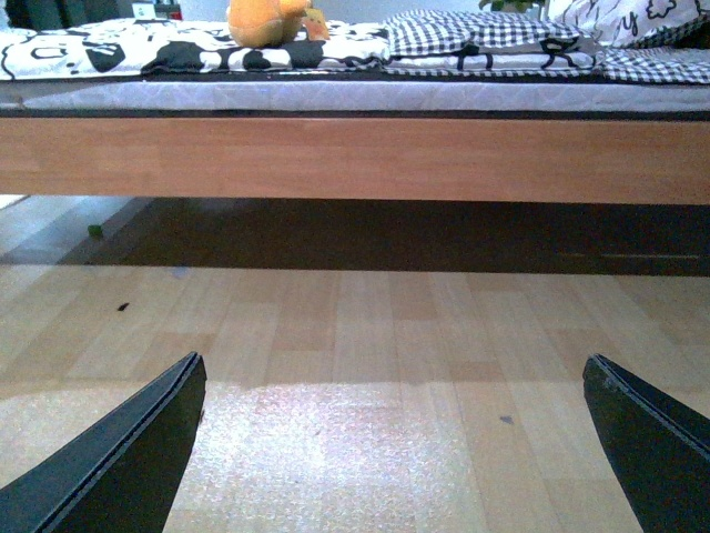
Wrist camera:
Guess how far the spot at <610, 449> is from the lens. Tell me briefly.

Approximately 3.6in.

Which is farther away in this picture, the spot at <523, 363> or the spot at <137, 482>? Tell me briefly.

It's the spot at <523, 363>.

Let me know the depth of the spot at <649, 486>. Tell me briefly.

Close to 3.2in.

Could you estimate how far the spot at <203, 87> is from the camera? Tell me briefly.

Looks like 34.2in.

